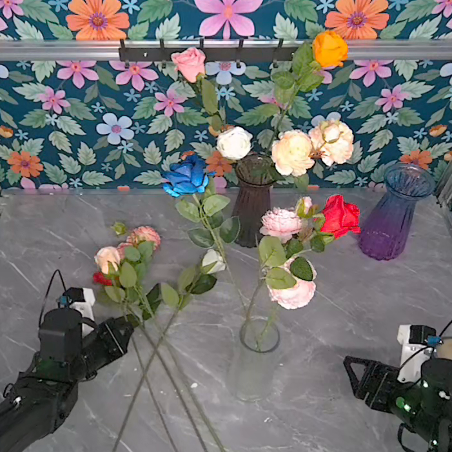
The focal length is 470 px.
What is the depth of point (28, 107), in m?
1.067
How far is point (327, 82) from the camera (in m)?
1.023
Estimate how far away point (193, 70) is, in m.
0.848
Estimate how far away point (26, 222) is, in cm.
117.1
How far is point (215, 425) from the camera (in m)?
0.859
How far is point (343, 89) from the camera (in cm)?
103.3
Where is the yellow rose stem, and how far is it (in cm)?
(329, 48), 86.1 cm
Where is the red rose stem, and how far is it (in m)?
(340, 217), 0.595 m
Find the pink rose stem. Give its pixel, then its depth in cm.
(189, 62), 84.5 cm
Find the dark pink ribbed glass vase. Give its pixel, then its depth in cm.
(253, 174), 93.0 cm
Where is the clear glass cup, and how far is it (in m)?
(258, 342), 0.792 m
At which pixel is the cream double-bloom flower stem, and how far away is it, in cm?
(294, 151), 77.6 cm
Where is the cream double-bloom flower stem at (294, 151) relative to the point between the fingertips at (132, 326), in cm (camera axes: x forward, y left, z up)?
-12.0, -28.3, 31.0
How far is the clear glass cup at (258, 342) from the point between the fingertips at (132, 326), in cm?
24.9
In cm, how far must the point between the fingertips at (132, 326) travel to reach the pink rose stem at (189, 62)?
49.7
